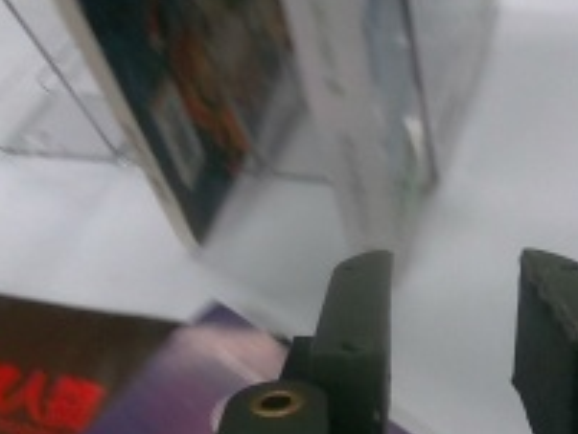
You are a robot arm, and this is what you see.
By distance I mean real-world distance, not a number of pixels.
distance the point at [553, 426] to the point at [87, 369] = 20 centimeters
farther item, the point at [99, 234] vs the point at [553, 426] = The point at [99, 234]
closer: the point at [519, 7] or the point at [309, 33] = The point at [309, 33]
